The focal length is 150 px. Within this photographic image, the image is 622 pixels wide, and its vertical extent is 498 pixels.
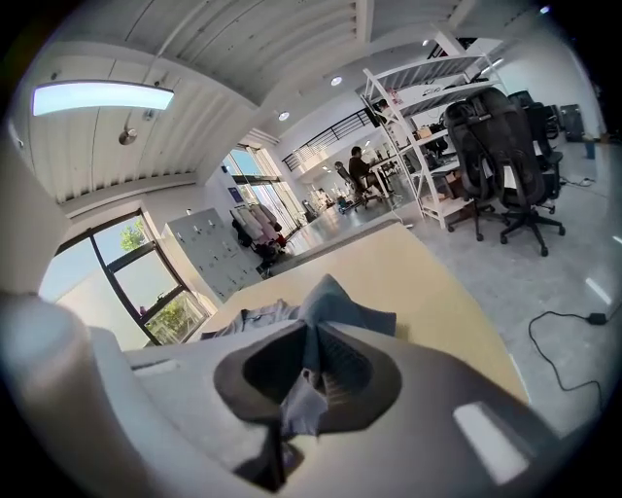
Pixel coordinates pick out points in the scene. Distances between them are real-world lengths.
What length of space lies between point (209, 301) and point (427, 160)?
3.409 meters

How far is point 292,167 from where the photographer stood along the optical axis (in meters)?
6.371

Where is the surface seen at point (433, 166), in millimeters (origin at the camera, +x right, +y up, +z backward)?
(1359, 919, -1233)

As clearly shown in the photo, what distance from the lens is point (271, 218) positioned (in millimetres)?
3535

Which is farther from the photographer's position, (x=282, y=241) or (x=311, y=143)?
(x=311, y=143)

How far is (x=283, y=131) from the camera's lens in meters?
5.914

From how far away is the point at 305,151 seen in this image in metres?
6.036

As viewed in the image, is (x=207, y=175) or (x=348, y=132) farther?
(x=348, y=132)

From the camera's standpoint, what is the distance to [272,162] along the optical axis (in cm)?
588.0

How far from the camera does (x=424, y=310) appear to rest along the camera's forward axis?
0.180 m

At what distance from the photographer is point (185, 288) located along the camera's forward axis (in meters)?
1.883

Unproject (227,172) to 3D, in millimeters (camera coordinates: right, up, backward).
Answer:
(-2318, 2076, -3405)

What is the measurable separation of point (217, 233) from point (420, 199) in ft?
10.456

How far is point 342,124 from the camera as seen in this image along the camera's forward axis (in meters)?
5.347

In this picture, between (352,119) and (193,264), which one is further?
(352,119)

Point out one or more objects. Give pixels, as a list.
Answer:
- cuff (335, 305)

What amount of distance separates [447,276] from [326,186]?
258.81 inches

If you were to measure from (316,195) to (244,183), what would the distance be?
9.744ft
